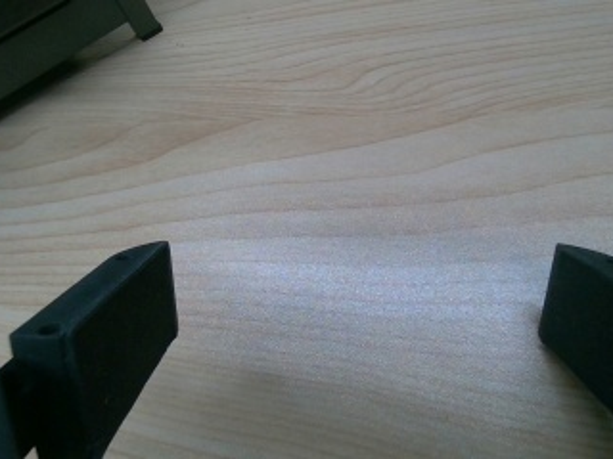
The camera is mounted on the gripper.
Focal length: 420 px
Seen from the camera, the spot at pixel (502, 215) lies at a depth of 0.09 meters.
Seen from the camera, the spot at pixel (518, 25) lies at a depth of 0.13 meters.
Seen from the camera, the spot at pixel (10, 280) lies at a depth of 0.12 meters.
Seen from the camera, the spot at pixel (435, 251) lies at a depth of 0.09 meters.
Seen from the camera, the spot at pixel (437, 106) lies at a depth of 0.12 meters.
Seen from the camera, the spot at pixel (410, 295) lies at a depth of 0.09 meters.
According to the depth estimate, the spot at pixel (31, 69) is 0.16 meters from the camera.
